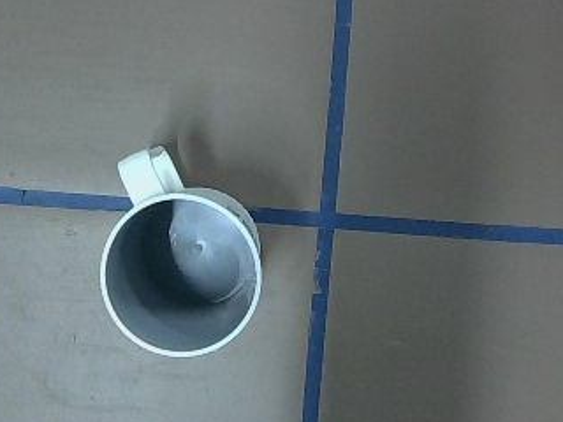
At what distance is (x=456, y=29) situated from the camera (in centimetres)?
49.4

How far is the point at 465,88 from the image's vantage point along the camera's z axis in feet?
1.643

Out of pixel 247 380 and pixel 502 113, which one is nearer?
pixel 502 113

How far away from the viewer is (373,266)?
0.520 metres

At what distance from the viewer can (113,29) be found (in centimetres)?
49.4

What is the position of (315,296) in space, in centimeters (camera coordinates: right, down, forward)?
(2.2, 5.4, 52.4)

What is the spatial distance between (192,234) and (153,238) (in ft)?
0.079

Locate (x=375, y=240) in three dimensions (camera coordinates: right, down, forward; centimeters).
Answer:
(5.9, 1.8, 51.8)

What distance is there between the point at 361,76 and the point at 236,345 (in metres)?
0.188

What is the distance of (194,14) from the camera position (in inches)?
19.38

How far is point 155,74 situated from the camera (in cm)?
49.9

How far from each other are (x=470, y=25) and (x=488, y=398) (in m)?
0.236

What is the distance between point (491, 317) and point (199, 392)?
0.192m

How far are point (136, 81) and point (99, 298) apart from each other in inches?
5.49

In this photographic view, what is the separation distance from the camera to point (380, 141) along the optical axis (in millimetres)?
506

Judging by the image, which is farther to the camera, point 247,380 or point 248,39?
point 247,380

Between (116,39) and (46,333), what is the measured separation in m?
0.192

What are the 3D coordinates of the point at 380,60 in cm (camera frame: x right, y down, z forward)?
(6.0, -9.2, 49.8)

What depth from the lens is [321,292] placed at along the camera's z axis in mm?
524

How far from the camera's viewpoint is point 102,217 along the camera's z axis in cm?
51.5
